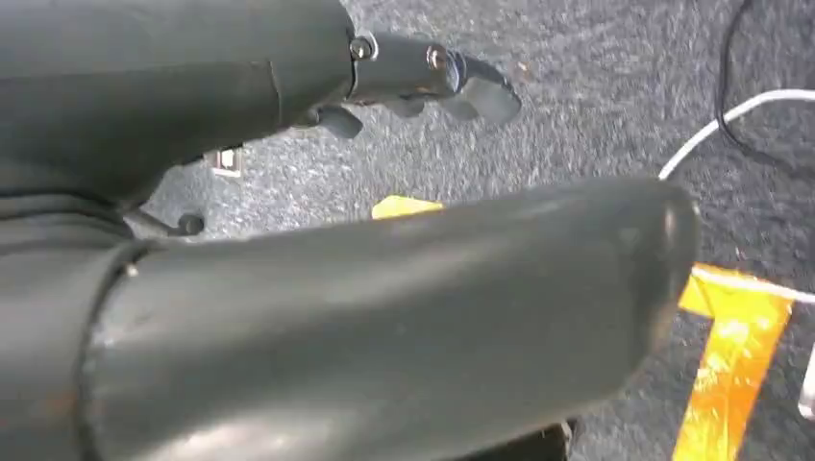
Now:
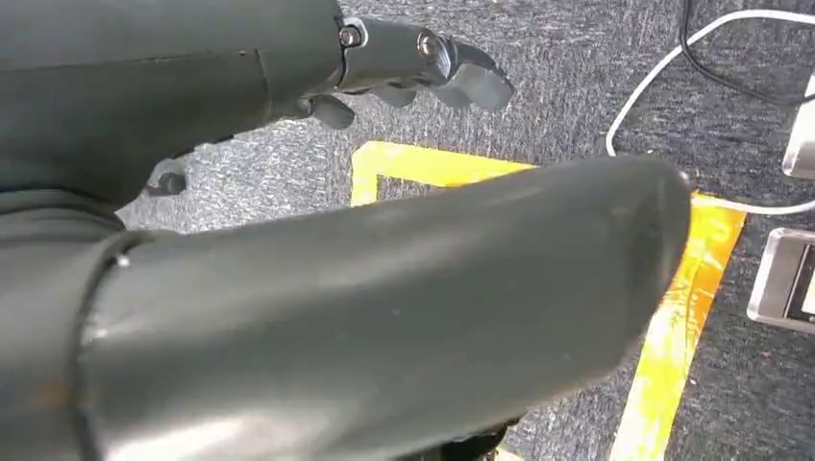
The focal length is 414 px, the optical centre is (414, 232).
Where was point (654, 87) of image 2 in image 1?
[689, 161]
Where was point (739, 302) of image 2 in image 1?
[789, 394]
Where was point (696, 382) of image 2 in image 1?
out of view
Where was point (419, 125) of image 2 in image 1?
[442, 183]
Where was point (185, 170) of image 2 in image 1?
[205, 213]
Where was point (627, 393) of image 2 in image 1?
out of view
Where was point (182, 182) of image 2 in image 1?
[200, 224]
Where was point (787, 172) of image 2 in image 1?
out of view
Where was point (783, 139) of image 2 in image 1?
out of view
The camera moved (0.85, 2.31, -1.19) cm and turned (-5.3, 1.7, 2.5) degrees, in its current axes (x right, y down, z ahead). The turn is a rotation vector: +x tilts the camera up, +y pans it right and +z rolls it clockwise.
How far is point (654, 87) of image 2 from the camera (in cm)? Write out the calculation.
Same point in image 1: (689, 161)
Lens distortion: small
With the camera's turn undone = (689, 161) rotated by (5.3, -1.7, -2.5) degrees = (673, 111)
Disparity in y = 111 - 87 = 24 px
Pixels from centre = 111 - 232 = -121 px
Depth = (focal length * move down - pixels from centre * move ahead) / disparity = (414 * 2.31 - (-121) * (-1.19)) / 24 = (956.34 - 143.99) / 24 = 812.35 / 24 = 33.8 cm
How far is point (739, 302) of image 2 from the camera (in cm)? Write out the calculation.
Same point in image 1: (789, 394)
Lens distortion: small
With the camera's turn undone = (789, 394) rotated by (5.3, -1.7, -2.5) degrees = (762, 333)
Disparity in y = 333 - 302 = 31 px
Pixels from centre = 333 - 232 = 101 px
Depth = (focal length * move down - pixels from centre * move ahead) / disparity = (414 * 2.31 - 101 * (-1.19)) / 31 = (956.34 - (-120.19)) / 31 = 1076.53 / 31 = 34.7 cm
